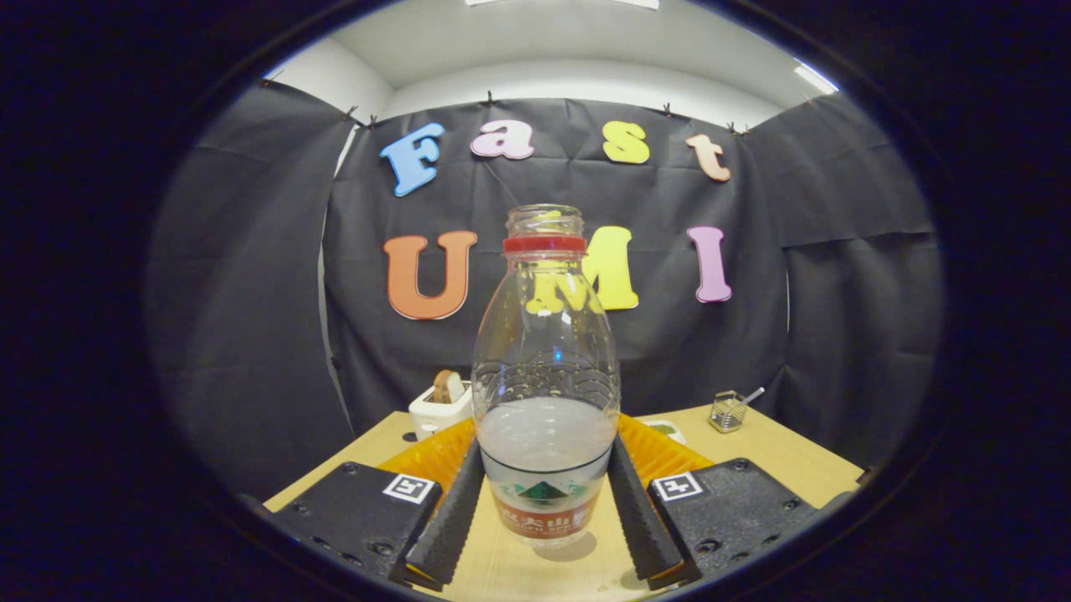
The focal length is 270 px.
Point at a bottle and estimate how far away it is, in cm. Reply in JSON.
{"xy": [545, 358], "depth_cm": 9.3}
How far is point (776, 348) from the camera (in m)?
0.791
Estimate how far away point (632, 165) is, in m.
0.788
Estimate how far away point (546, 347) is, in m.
0.094
